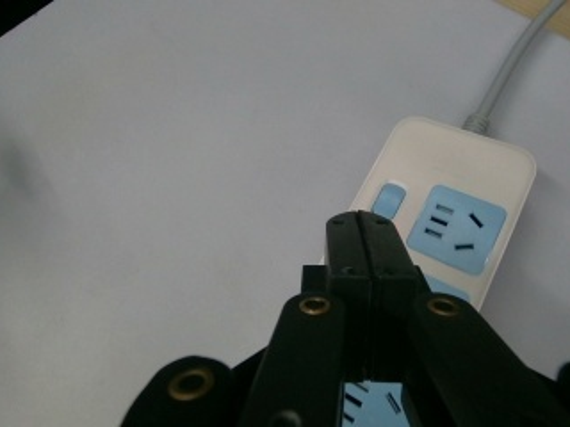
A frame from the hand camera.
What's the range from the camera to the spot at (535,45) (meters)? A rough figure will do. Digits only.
0.22
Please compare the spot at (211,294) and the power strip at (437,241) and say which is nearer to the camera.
power strip at (437,241)
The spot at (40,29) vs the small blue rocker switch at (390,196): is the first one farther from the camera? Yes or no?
Yes.
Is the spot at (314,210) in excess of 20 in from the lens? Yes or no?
No.
